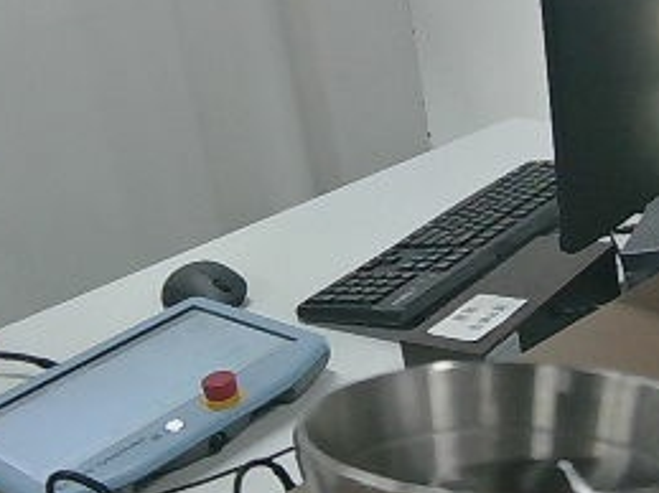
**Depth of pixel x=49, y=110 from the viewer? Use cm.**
263.9 centimeters

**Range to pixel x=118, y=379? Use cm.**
107.8 centimeters

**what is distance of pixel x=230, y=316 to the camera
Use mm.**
1143 millimeters

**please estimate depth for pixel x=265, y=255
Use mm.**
1362 millimeters

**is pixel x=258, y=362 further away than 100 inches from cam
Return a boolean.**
false

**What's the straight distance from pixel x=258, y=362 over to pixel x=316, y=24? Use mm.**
1566 millimeters

